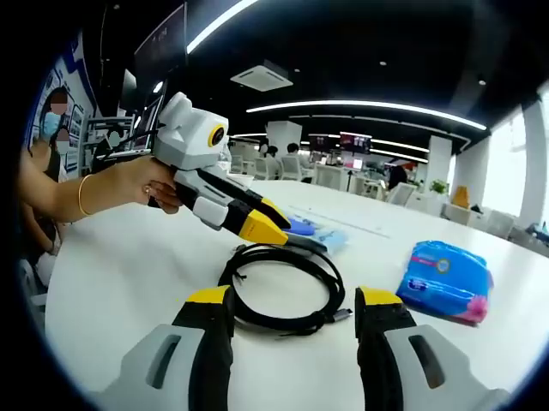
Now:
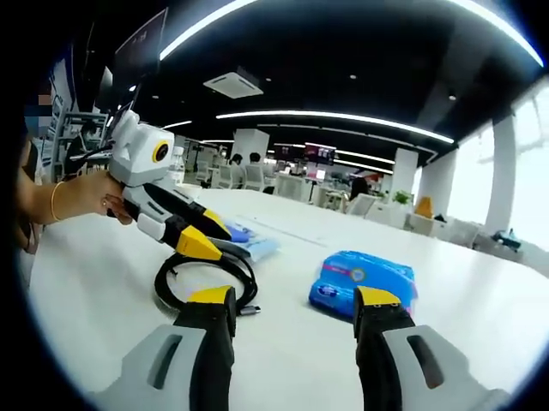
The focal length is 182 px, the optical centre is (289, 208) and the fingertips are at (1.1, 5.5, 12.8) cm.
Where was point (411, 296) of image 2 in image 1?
[487, 285]
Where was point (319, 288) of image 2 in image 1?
[409, 281]
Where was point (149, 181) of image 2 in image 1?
[201, 167]
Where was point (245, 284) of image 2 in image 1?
[329, 285]
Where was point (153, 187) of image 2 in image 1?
[205, 173]
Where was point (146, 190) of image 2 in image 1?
[199, 175]
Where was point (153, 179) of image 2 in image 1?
[205, 165]
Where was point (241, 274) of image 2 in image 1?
[321, 273]
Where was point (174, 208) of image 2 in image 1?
[233, 193]
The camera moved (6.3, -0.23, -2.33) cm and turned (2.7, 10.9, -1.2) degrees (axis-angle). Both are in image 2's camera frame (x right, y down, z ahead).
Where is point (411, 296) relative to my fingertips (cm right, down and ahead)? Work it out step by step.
Match in image 1: (487, 285)
Lens distortion: too large to triangulate
Depth by eye ≈ 14.8 cm
Right of the camera ≈ 13.4 cm
Down from the camera ≈ 9.7 cm
From the fingertips = (right, down, depth) - fingertips = (13.4, 9.7, 14.8) - (1.1, 5.5, 12.8) = (12.3, 4.2, 2.0) cm
Would the fingertips close on that exact spot? no
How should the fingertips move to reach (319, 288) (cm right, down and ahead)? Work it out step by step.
Match in image 1: (409, 281)
Lens distortion: too large to triangulate
Depth by eye ≈ 19.4 cm
Right of the camera ≈ 3.5 cm
Down from the camera ≈ 9.3 cm
From the fingertips = (right, down, depth) - fingertips = (3.5, 9.3, 19.4) - (1.1, 5.5, 12.8) = (2.4, 3.8, 6.6) cm
Would the fingertips close on that exact spot? no
